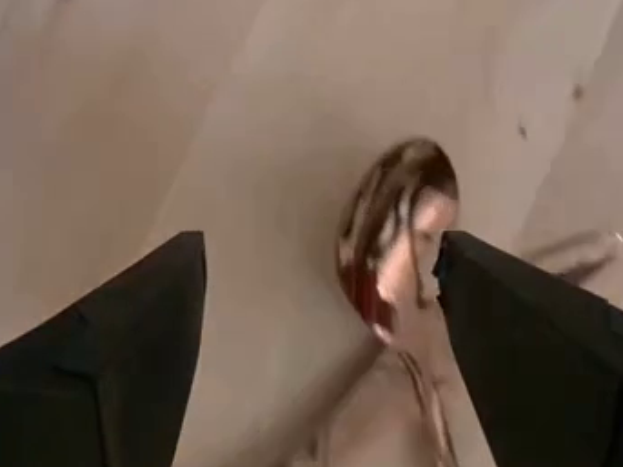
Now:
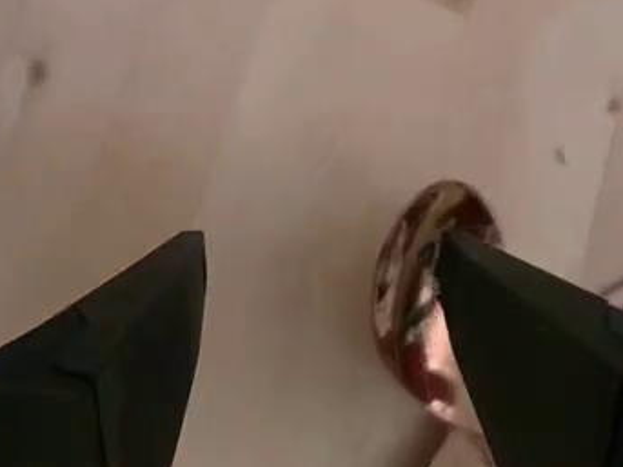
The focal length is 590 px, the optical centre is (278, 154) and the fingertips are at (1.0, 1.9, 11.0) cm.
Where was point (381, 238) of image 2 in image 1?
[355, 177]
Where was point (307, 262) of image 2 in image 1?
[287, 191]
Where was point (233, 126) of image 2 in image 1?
[237, 62]
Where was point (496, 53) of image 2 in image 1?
[483, 30]
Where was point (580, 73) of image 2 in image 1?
[553, 59]
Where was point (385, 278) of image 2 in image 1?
[355, 215]
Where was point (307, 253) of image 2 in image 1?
[288, 182]
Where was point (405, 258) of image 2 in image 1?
[374, 201]
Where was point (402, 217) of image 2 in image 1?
[377, 164]
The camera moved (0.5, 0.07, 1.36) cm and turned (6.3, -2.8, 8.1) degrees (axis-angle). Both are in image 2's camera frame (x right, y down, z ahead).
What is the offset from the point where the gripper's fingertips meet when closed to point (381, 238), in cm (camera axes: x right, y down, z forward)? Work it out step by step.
In image 1: (355, 177)
Lens distortion: small
With the camera's turn undone = (355, 177) rotated by (-6.3, 2.8, -8.1) degrees = (392, 229)
Shift in x = 392 - 381 = 11 px
Pixels from centre = 392 - 278 = 114 px
Depth = (focal length * move right - pixels from centre * move ahead) / shift = (590 * 0.5 - 114 * 1.36) / 11 = (295 - 155.04) / 11 = 139.96 / 11 = 12.7 cm
Right of the camera = (x - centre x) * depth / focal length = (381 - 278) * 12.7 / 590 = 2.2 cm
Down from the camera = (y - centre y) * depth / focal length = (238 - 154) * 12.7 / 590 = 1.8 cm
From the fingertips = (right, down, depth) - fingertips = (2.2, 1.8, 12.7) - (1.0, 1.9, 11.0) = (1.2, -0.1, 1.7) cm
Between the fingers? no
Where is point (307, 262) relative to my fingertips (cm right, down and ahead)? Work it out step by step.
In image 1: (287, 191)
Lens distortion: small
With the camera's turn undone = (287, 191) rotated by (-6.3, 2.8, -8.1) degrees = (326, 253)
Shift in x = 326 - 307 = 19 px
Pixels from centre = 326 - 278 = 48 px
Depth = (focal length * move right - pixels from centre * move ahead) / shift = (590 * 0.5 - 48 * 1.36) / 19 = (295 - 65.28) / 19 = 229.72 / 19 = 12.1 cm
Right of the camera = (x - centre x) * depth / focal length = (307 - 278) * 12.1 / 590 = 0.6 cm
Down from the camera = (y - centre y) * depth / focal length = (262 - 154) * 12.1 / 590 = 2.2 cm
From the fingertips = (right, down, depth) - fingertips = (0.6, 2.2, 12.1) - (1.0, 1.9, 11.0) = (-0.4, 0.3, 1.1) cm
Between the fingers? maybe
